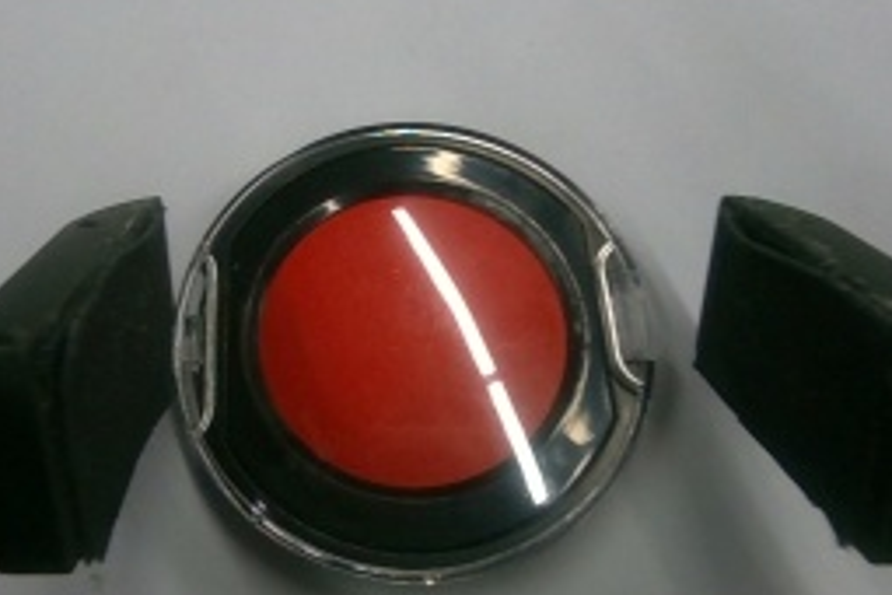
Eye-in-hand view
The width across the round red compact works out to 6 cm.
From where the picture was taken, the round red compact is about 10 cm away.
